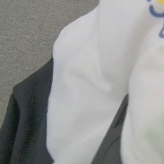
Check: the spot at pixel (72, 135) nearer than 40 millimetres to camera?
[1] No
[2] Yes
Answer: [1]
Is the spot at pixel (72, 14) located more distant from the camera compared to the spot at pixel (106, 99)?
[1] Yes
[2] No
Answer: [1]
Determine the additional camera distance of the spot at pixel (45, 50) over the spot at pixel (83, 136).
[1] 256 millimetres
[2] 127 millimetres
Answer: [2]
